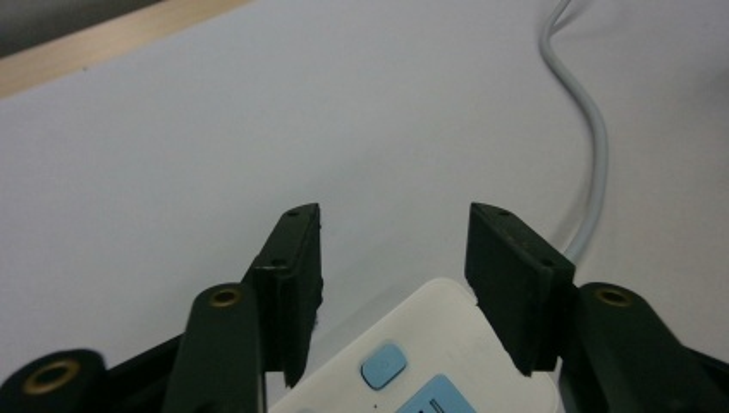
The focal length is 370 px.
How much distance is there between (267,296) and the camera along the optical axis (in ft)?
0.240

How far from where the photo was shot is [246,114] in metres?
0.273

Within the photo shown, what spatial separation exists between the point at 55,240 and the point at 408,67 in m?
0.268

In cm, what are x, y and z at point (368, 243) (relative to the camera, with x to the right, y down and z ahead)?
(0.2, 2.1, 21.6)

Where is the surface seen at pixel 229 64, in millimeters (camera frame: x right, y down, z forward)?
(-111, -117, 305)

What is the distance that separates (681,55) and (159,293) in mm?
435

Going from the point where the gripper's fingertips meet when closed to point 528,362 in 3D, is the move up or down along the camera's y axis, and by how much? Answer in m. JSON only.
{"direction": "down", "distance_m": 0.024}

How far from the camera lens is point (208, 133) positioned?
0.262m

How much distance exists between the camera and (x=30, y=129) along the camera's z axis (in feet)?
0.865

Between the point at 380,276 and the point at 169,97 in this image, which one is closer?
the point at 380,276

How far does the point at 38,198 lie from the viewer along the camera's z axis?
231 millimetres

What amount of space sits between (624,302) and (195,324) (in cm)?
7.6

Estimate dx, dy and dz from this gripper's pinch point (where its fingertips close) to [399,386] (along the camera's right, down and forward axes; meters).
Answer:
(0.004, 0.064, 0.035)

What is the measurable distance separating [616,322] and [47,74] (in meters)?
0.419

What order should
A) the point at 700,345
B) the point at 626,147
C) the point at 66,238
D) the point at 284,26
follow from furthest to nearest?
the point at 284,26 > the point at 626,147 > the point at 66,238 > the point at 700,345

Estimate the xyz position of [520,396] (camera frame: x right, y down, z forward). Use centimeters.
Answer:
(6.2, 7.5, 14.7)

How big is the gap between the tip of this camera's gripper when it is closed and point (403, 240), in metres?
0.105

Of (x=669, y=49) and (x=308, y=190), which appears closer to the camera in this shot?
(x=308, y=190)

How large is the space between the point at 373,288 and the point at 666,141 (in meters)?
0.235

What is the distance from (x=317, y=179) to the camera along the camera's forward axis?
24.0 cm

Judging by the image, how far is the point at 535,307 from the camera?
2.86 inches

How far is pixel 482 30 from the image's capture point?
1.097 feet

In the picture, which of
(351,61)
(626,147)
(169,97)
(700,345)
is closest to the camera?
(700,345)

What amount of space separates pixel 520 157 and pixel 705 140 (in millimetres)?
138

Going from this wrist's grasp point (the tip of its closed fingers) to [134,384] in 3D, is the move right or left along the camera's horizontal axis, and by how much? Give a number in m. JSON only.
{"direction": "left", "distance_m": 0.048}

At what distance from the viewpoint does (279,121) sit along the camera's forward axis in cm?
26.9

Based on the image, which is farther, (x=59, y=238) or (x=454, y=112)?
(x=454, y=112)
